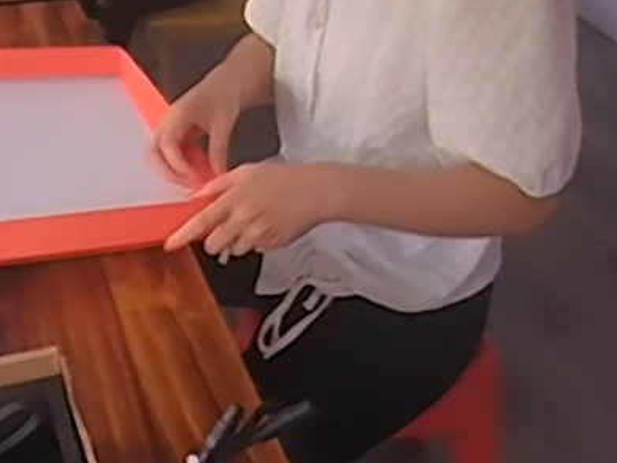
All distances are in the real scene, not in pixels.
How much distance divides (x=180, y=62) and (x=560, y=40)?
1640mm

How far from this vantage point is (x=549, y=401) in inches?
67.70

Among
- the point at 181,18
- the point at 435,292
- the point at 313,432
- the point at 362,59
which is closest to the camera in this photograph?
the point at 362,59

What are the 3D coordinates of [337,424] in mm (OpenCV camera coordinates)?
(35, 234, 1159)

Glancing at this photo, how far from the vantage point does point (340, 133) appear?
0.96 metres

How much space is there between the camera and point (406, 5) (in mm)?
861

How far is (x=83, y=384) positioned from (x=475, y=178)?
0.38m

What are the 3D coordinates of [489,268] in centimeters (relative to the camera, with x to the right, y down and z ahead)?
(19.9, 4.1, 106.0)

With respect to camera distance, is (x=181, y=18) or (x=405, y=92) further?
(x=181, y=18)

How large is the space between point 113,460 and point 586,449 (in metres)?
1.21

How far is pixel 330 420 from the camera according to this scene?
115.9cm

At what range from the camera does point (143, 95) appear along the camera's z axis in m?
1.07

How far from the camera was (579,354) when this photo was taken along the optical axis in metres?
1.83

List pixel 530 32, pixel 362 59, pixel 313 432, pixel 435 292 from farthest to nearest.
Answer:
pixel 313 432, pixel 435 292, pixel 362 59, pixel 530 32

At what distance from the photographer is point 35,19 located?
127.4 centimetres

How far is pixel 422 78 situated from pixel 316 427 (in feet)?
1.57

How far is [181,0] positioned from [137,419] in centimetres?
171.6

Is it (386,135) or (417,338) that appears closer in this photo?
(386,135)

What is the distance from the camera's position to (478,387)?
117.7 centimetres

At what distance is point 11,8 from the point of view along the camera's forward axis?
4.278ft

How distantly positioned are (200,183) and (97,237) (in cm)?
12.0

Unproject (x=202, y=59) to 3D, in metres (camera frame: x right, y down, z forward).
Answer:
(-0.257, -0.416, 2.351)

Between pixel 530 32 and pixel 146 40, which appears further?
pixel 146 40
